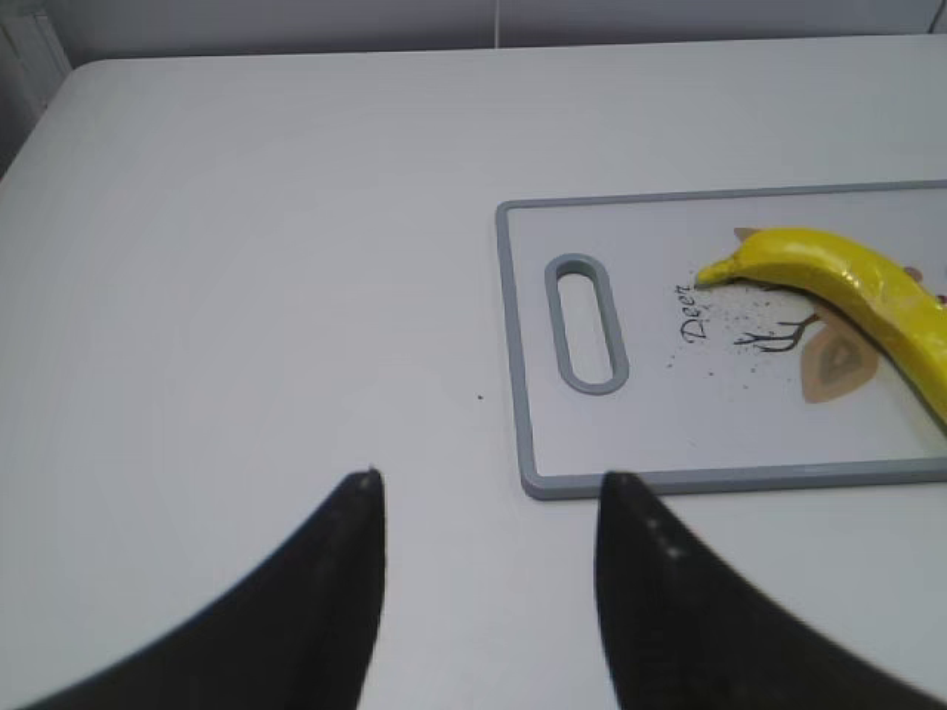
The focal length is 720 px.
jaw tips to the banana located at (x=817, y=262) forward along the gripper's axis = 0.327 metres.
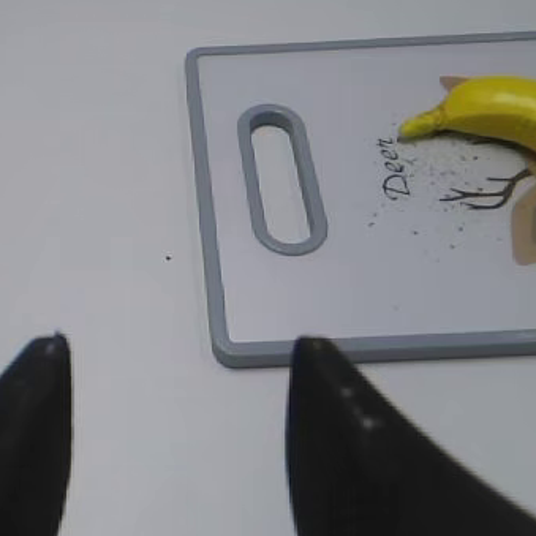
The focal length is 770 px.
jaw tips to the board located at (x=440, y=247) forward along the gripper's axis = 0.276 metres.
